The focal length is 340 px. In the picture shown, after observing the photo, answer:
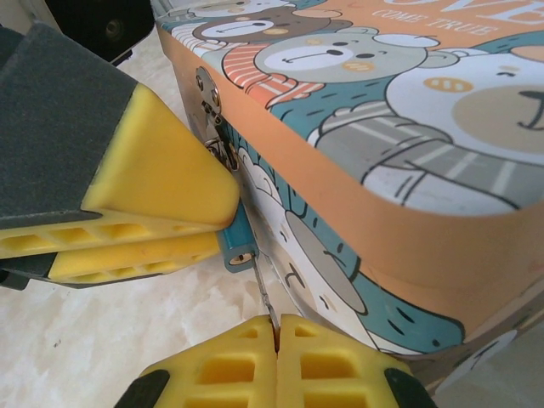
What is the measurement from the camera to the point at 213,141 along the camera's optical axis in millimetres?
120

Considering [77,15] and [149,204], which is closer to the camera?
[149,204]

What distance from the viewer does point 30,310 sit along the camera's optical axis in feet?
0.827

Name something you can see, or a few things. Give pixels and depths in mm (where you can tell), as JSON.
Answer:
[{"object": "padlock", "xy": [235, 240], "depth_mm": 95}, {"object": "thin silver key", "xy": [264, 293]}]

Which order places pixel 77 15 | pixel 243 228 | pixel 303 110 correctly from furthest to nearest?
pixel 77 15, pixel 243 228, pixel 303 110

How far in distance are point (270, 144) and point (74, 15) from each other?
10.4 centimetres

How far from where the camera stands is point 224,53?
0.317 ft

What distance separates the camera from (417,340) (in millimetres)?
61

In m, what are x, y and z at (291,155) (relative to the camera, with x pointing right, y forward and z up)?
(0.004, 0.064, 0.010)

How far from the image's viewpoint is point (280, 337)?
0.251ft

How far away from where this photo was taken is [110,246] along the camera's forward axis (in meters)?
0.111

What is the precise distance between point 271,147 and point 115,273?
0.084 meters

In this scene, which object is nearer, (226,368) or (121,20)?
(226,368)

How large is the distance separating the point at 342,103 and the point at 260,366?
0.175ft

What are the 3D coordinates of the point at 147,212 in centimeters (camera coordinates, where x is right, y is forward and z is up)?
(-2.9, 7.8, -0.1)

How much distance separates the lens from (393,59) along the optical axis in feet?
0.259

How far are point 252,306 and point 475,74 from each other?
0.141m

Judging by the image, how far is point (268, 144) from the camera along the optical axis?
0.074m
